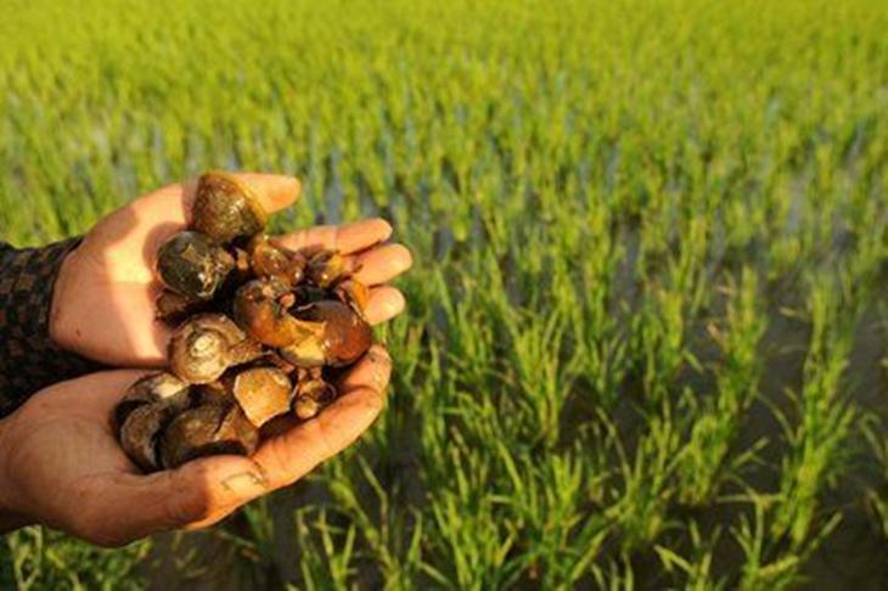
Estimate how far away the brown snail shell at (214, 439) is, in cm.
31.2
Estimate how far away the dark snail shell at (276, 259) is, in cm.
39.5
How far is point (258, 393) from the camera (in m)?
0.338
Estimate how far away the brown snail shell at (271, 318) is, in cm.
35.1
